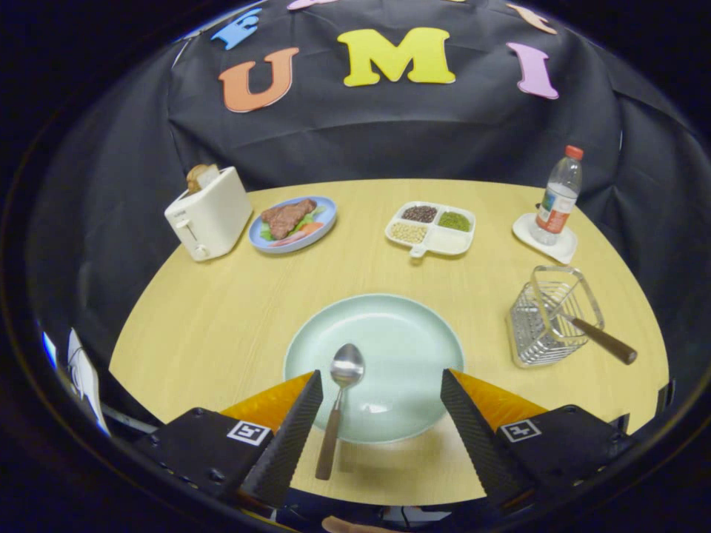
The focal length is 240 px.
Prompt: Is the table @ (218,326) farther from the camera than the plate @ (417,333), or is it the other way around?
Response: The table.

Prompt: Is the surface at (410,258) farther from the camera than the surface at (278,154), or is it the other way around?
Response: The surface at (278,154).

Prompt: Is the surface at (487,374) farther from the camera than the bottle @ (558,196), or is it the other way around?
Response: The bottle @ (558,196).

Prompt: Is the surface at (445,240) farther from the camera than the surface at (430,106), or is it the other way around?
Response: The surface at (430,106).

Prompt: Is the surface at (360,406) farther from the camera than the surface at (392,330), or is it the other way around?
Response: The surface at (392,330).

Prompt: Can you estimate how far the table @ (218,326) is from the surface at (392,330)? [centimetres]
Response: 27.2 cm.

